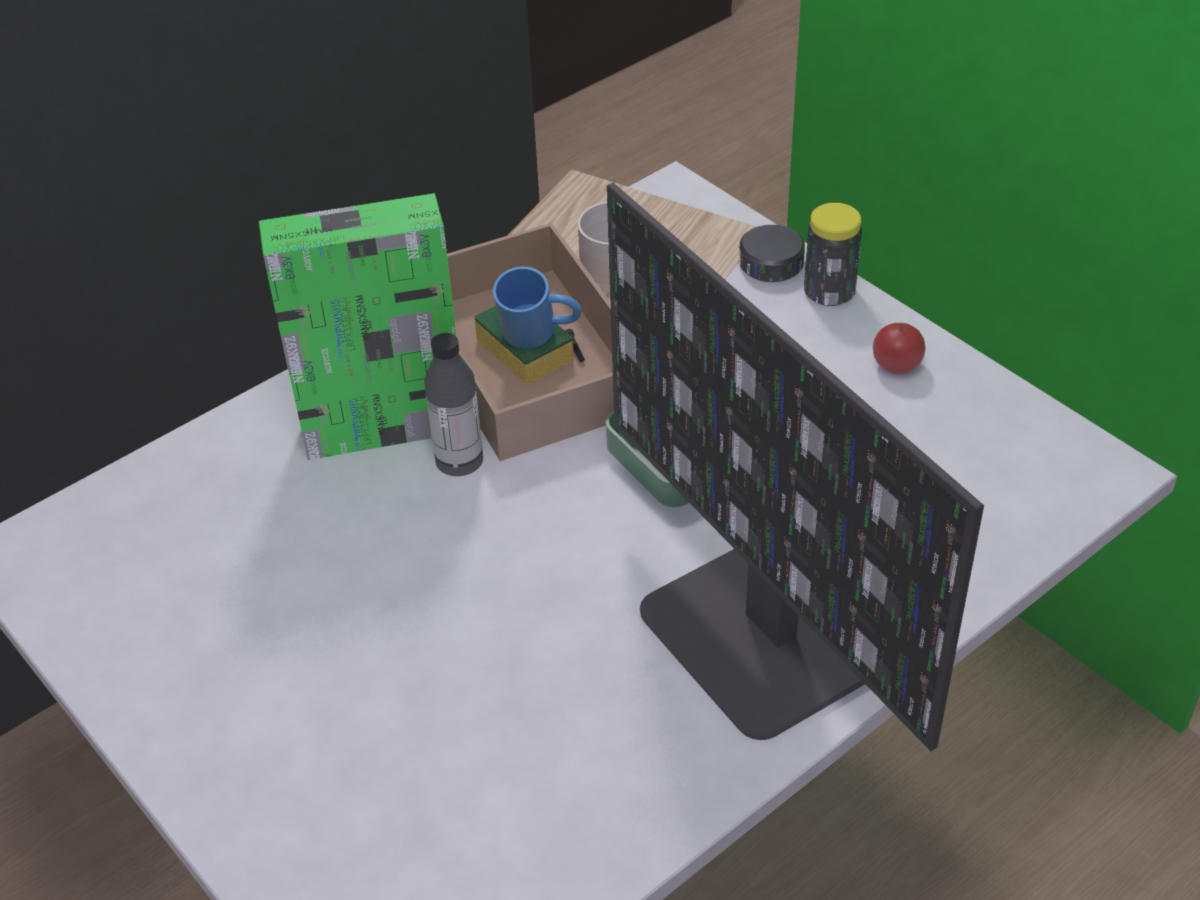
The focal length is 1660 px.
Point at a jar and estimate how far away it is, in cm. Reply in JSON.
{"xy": [832, 254], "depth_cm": 205.0}
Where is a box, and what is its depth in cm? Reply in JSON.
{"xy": [360, 318], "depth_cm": 181.7}
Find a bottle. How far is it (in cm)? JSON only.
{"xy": [453, 409], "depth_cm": 184.4}
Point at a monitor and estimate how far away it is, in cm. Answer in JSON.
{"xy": [782, 503], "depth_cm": 154.9}
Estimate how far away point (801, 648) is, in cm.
171.3
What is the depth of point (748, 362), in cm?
149.3
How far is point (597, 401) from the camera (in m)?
1.94
